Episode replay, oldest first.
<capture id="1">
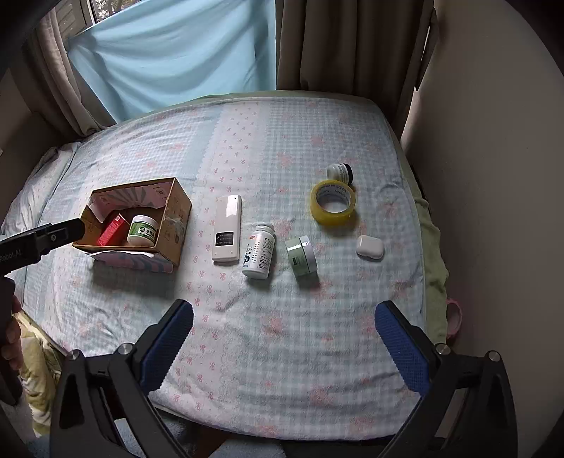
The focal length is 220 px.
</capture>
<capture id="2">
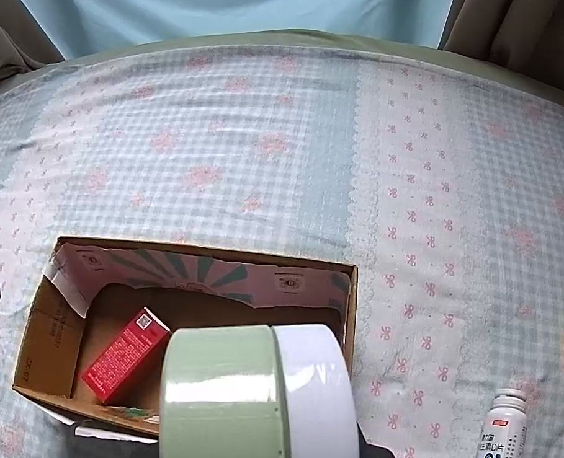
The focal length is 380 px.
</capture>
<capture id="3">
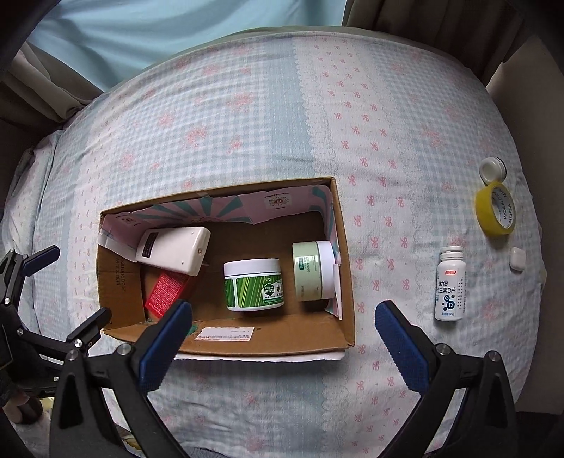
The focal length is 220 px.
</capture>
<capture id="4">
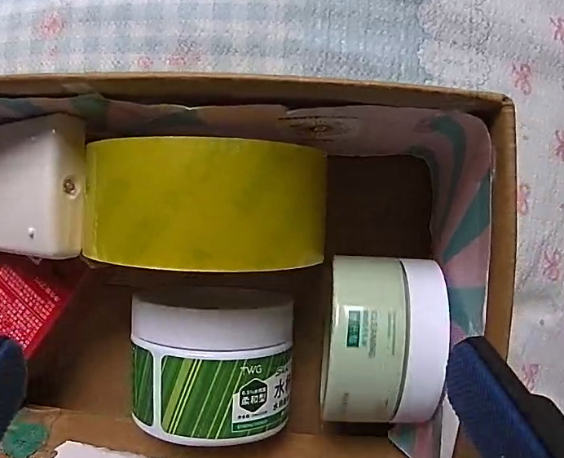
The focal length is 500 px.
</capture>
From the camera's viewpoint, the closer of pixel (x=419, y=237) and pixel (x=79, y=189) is pixel (x=79, y=189).
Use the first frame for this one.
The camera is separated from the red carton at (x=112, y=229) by 15.2 inches.
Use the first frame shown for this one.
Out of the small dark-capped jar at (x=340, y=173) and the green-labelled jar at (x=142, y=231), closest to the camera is the green-labelled jar.
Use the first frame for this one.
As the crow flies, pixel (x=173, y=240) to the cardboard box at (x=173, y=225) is 1.1 inches.
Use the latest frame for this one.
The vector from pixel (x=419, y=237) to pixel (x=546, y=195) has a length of 2.9 inches.
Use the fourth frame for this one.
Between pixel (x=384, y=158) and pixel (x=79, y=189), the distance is 5.1 inches.
